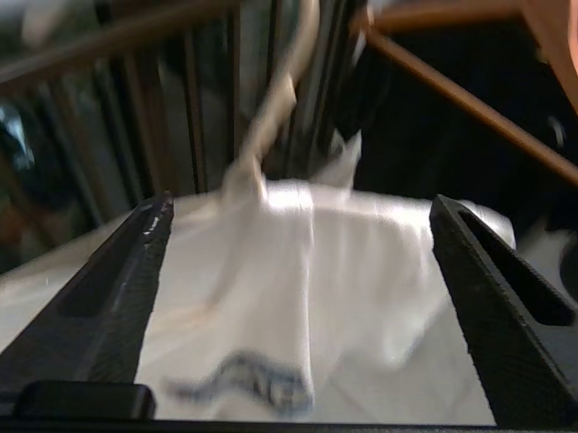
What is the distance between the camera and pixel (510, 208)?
0.761 m

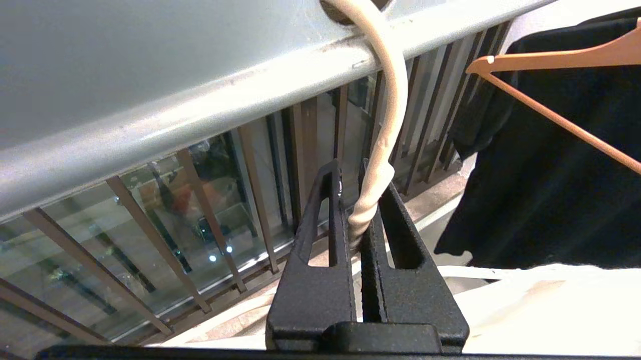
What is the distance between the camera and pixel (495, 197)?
0.780 m

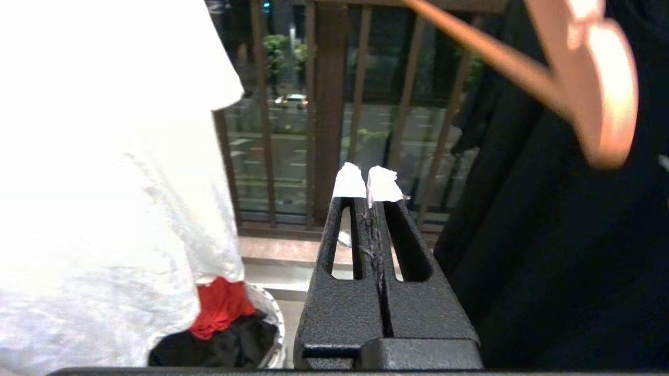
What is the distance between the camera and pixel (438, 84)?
0.875 m

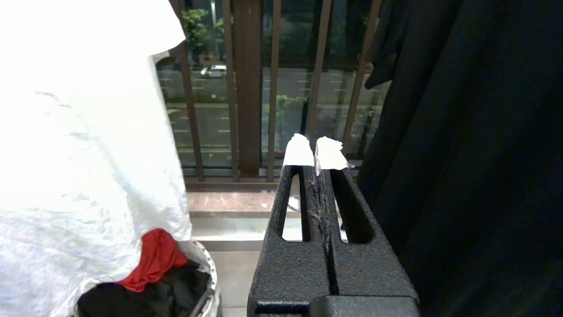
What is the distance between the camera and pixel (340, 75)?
0.927 m

